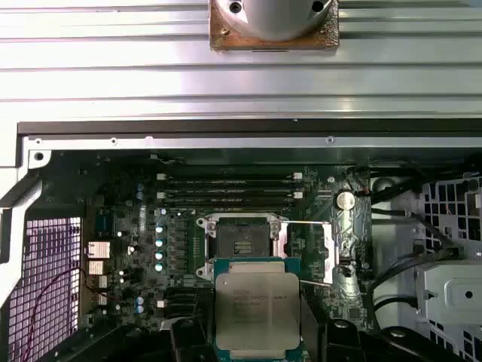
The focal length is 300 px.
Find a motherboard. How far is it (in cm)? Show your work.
Pixel: (173, 219)
Edges: (88, 241), (370, 245)
Size in pixels = sqrt((370 - 88)^2 + (245 - 241)^2) = 282 px
Physical size: about 30.5 cm
Distance from the camera = focal length * physical size / size in pixels = 300 * 30.5 / 282 = 32.4 cm
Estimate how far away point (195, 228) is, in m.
0.334
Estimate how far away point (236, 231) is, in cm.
33.0
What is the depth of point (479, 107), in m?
0.355
